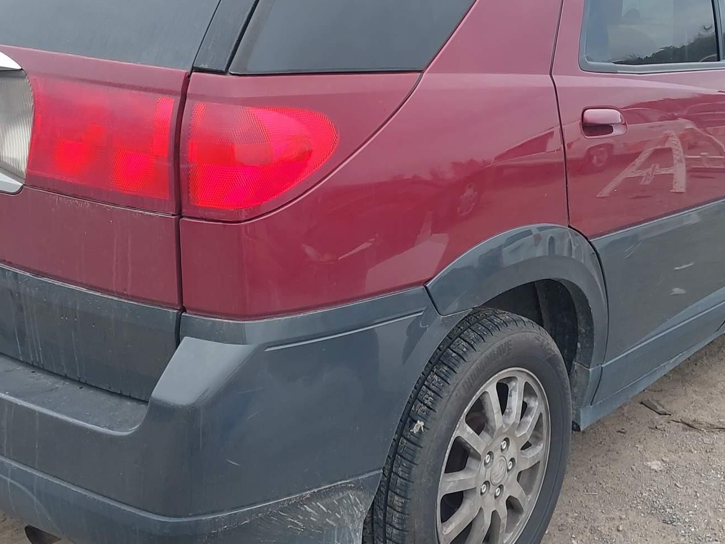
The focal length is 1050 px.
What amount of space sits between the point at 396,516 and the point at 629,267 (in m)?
1.06

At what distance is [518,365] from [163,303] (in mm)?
982

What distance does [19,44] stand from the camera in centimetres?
216

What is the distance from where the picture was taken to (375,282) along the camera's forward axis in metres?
2.16

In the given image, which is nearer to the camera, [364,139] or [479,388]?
[364,139]

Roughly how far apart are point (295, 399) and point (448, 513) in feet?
2.53

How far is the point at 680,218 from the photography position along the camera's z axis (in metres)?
3.17

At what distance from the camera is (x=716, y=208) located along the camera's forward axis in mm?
3358

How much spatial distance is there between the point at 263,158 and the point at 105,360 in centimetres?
55

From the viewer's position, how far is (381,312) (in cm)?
219

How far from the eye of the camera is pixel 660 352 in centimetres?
331

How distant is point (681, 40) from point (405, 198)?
145 cm

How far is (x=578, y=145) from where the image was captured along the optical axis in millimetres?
2646

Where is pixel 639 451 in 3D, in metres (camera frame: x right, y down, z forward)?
(0.95, 0.62, 3.66)

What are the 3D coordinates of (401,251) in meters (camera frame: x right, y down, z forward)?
(0.08, -0.04, 2.20)

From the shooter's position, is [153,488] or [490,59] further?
[490,59]

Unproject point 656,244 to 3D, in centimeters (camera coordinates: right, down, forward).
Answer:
(86, -8, 308)

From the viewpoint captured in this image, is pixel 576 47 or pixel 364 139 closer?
pixel 364 139

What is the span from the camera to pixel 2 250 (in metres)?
2.22

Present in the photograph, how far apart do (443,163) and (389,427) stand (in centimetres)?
58

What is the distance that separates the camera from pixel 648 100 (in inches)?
115
